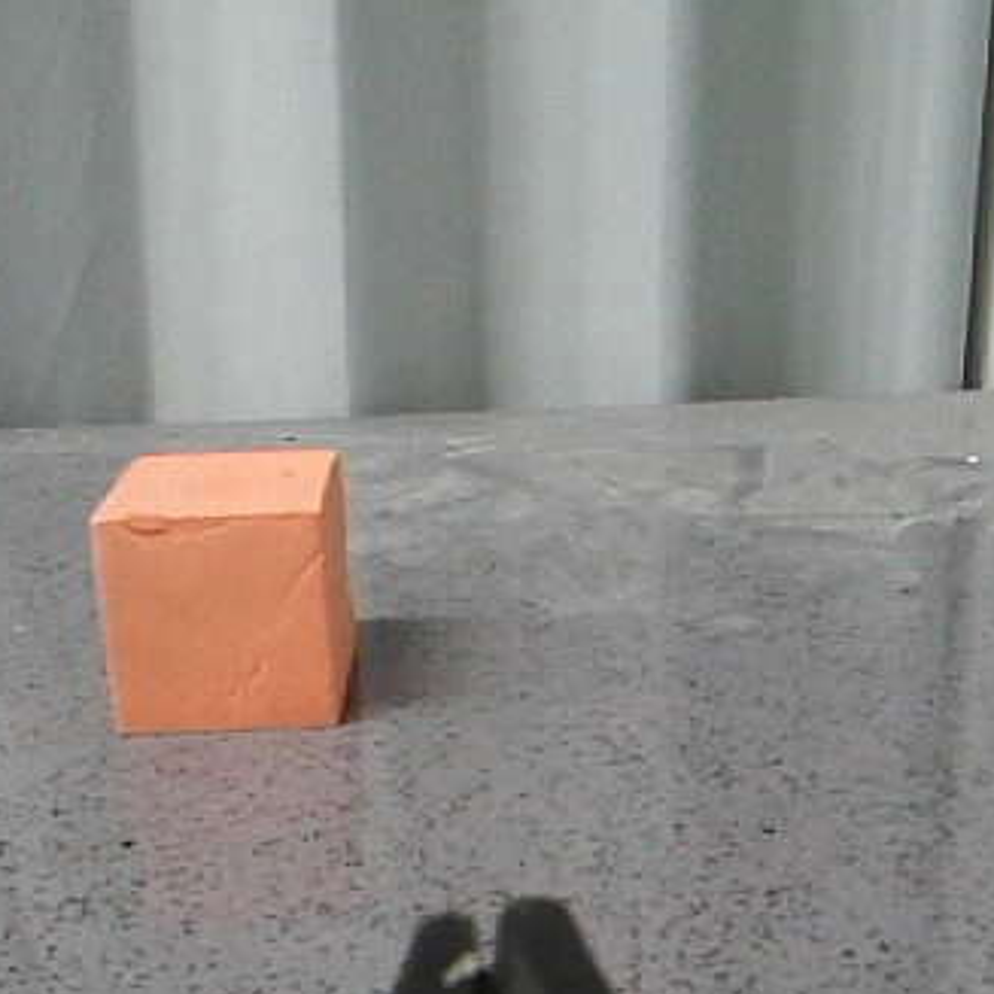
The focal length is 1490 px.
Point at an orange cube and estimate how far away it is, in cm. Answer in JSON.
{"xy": [223, 548], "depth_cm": 38.8}
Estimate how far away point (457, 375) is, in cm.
73.8
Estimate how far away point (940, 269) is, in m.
0.72
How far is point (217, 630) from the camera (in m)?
0.40
